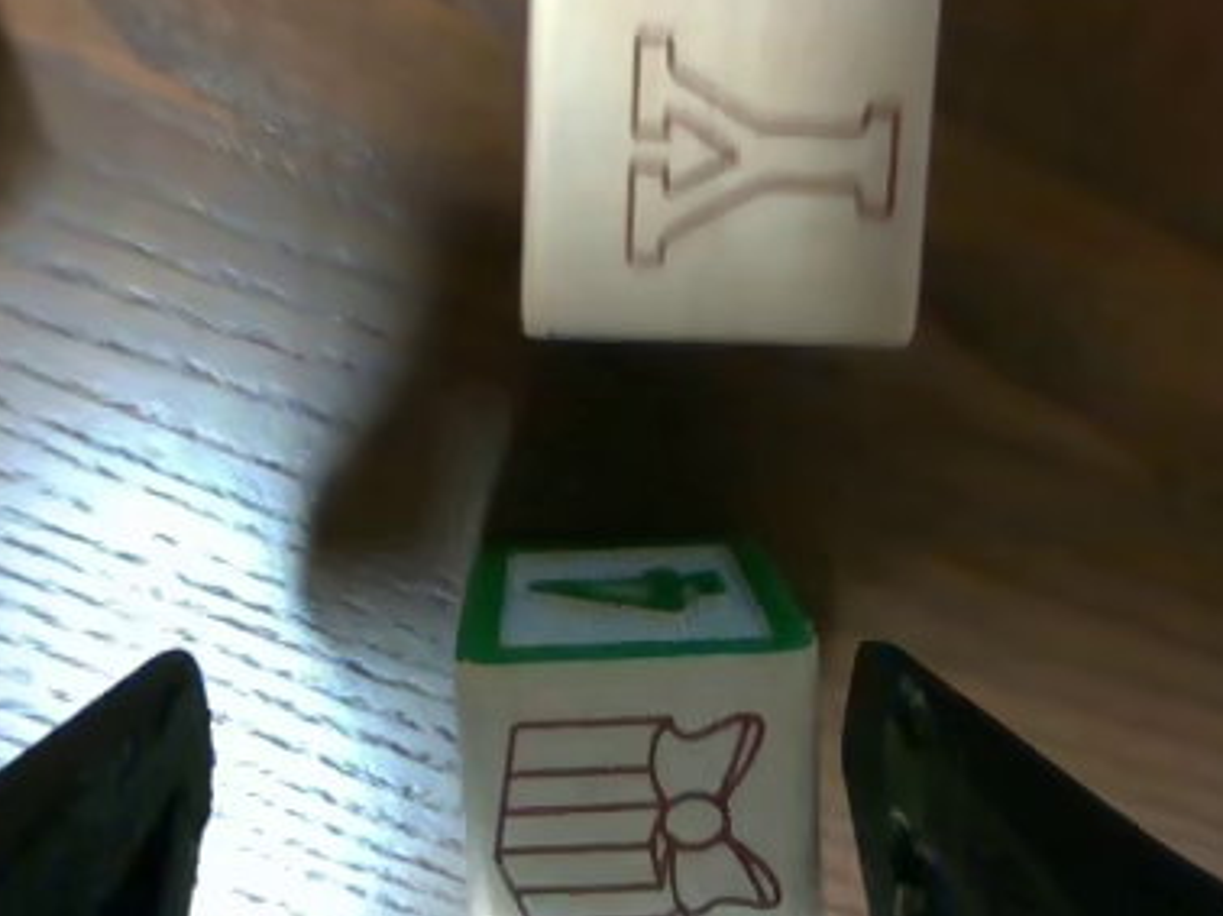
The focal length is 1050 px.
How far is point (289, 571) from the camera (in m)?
0.11
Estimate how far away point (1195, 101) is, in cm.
10.4
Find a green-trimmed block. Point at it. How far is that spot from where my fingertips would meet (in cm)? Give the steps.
Where the fingertips would meet: pixel (505, 740), depth ≈ 9.5 cm
Green-trimmed block: pixel (639, 752), depth ≈ 8.6 cm
Forward = object depth - fingertip depth = 8.6 - 9.5 = -0.9 cm
Right of the fingertips ≈ 1.1 cm
Down from the fingertips ≈ -0.2 cm
Straight-line distance = sqrt(forward^2 + right^2 + down^2) = sqrt((-0.9)^2 + 1.1^2 + (-0.2)^2) = 1.4 cm
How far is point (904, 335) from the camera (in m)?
0.08
